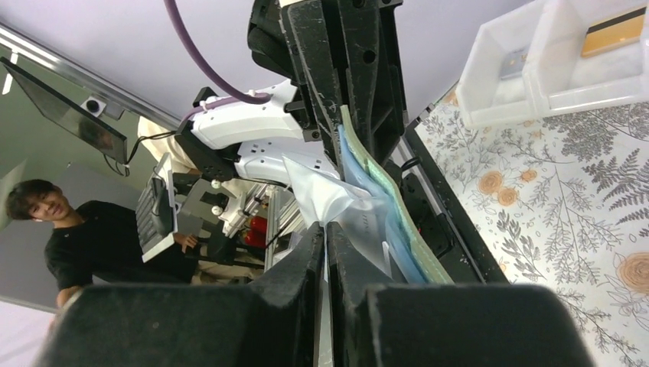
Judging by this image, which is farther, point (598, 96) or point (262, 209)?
point (262, 209)

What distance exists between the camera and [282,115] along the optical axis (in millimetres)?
376

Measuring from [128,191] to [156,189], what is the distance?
1977 mm

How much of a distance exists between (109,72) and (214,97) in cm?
38.6

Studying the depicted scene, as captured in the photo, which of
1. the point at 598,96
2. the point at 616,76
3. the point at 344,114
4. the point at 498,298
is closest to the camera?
the point at 498,298

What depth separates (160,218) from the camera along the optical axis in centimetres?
68.3

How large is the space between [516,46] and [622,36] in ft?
0.50

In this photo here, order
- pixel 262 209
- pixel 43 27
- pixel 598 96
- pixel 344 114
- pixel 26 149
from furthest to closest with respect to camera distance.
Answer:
1. pixel 26 149
2. pixel 262 209
3. pixel 43 27
4. pixel 598 96
5. pixel 344 114

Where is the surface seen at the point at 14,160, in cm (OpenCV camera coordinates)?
(-227.0, -19.2, 237.5)

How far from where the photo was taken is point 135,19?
631 mm

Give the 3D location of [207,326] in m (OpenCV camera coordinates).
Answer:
(-0.013, 0.015, 0.035)

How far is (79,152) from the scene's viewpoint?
93.57 inches

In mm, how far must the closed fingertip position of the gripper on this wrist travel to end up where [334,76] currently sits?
95

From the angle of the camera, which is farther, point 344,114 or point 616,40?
point 616,40

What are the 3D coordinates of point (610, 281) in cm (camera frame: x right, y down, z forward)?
(28.3, 9.4, 32.7)

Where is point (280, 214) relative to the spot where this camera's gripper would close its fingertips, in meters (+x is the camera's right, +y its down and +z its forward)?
(-0.161, 0.075, 0.988)

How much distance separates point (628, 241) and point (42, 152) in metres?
3.12

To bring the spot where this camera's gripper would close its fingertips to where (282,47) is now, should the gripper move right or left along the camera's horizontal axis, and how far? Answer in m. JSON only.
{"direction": "left", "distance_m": 0.039}

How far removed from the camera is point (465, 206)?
20.30 inches

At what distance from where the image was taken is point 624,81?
36.3 cm

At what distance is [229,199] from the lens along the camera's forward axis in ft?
4.84

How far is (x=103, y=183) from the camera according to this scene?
235.2 centimetres

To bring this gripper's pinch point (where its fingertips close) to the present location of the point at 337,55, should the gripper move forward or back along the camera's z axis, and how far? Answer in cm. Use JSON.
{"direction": "forward", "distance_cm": 4.9}

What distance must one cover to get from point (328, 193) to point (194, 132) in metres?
0.38

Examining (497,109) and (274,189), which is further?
(274,189)

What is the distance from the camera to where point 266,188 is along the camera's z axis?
1.34m

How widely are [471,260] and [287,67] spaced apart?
0.36 metres
